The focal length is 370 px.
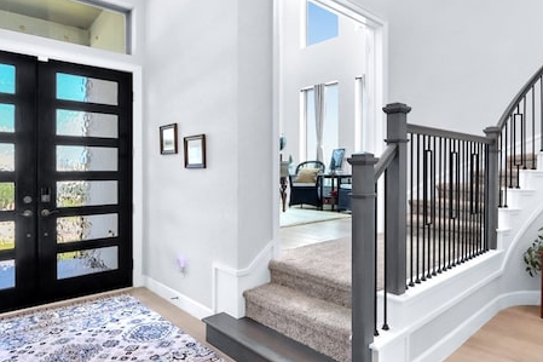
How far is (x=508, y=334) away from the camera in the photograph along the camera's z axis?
109 inches

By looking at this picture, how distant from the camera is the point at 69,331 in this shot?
117 inches

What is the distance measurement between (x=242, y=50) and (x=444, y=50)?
3210 mm

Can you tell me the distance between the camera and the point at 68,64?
367 cm

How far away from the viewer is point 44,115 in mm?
3548

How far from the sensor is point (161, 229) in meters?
3.79

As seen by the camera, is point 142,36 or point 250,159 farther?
point 142,36

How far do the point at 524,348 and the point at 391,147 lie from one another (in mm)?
1804

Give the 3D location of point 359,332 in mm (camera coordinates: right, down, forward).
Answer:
(458, 782, 1926)

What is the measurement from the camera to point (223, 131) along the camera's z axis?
9.53 ft

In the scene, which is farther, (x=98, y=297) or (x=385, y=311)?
(x=98, y=297)

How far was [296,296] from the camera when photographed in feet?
8.93

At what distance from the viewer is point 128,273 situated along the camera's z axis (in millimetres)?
4046

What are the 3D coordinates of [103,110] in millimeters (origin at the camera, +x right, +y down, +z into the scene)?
(-1708, -715, 3874)

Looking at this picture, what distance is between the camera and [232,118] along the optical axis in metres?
2.80

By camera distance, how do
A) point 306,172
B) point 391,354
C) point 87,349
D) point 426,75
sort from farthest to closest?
point 306,172 > point 426,75 > point 87,349 > point 391,354

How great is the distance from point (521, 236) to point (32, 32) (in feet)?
16.0

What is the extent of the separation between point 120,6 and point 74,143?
4.88ft

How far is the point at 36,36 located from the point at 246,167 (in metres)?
2.32

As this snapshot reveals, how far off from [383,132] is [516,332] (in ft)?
7.36

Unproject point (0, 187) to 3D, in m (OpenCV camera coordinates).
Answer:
(-2.36, 0.05, 3.37)

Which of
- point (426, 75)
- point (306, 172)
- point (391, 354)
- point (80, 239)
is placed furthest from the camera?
point (306, 172)
